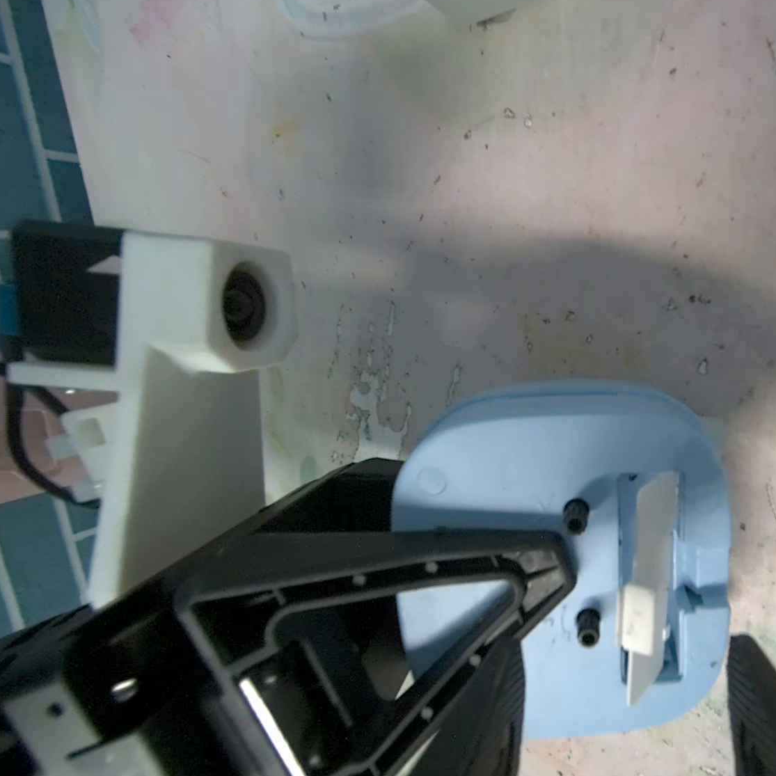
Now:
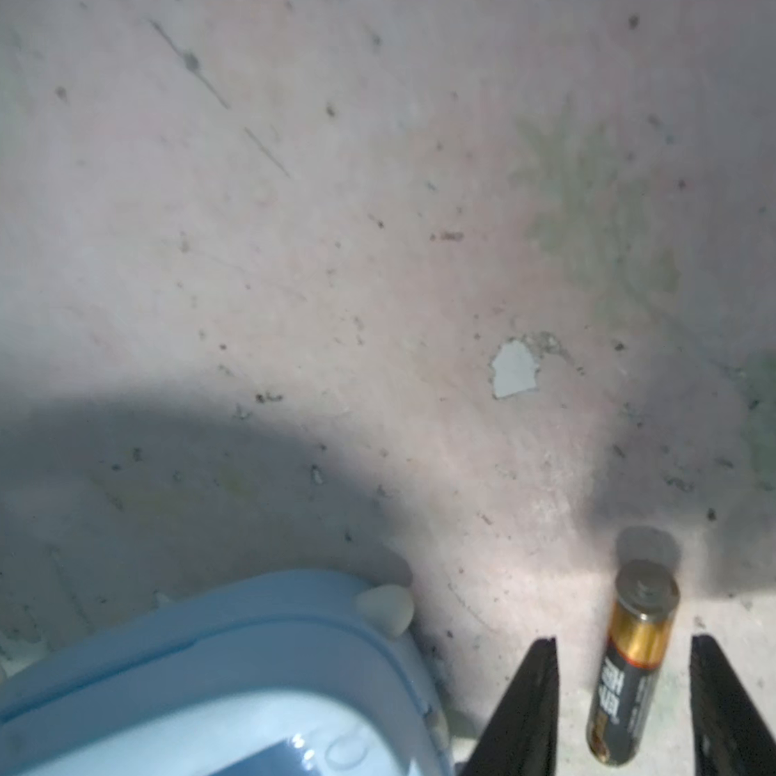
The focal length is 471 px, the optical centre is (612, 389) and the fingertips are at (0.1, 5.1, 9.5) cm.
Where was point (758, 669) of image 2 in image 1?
out of view
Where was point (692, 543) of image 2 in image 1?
out of view
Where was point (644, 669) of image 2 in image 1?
out of view
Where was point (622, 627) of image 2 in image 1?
out of view
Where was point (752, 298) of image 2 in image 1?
out of view
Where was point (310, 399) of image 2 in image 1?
[733, 308]
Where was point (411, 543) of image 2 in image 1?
[753, 440]
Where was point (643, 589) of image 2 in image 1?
out of view
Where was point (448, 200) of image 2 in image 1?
out of view
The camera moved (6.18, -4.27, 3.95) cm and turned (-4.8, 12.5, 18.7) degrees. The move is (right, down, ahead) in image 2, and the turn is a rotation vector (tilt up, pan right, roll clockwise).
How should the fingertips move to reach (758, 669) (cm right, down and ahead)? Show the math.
Same point in image 1: out of view, so can't triangulate
Estimated depth: about 11.1 cm
Right of the camera: about 3.4 cm
Down from the camera: about 6.1 cm
Offset = (right, down, depth) - fingertips = (3.4, 6.1, 11.1) - (0.1, 5.1, 9.5) = (3.3, 1.0, 1.6) cm
Is that point where the fingertips would close? maybe
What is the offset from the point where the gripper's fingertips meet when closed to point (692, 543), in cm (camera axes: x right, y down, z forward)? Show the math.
Same point in image 1: out of view, so can't triangulate
Estimated depth: about 10.1 cm
Right of the camera: about 1.7 cm
Down from the camera: about 3.1 cm
Offset = (right, down, depth) - fingertips = (1.7, 3.1, 10.1) - (0.1, 5.1, 9.5) = (1.6, -2.0, 0.6) cm
Is that point where the fingertips would close? maybe
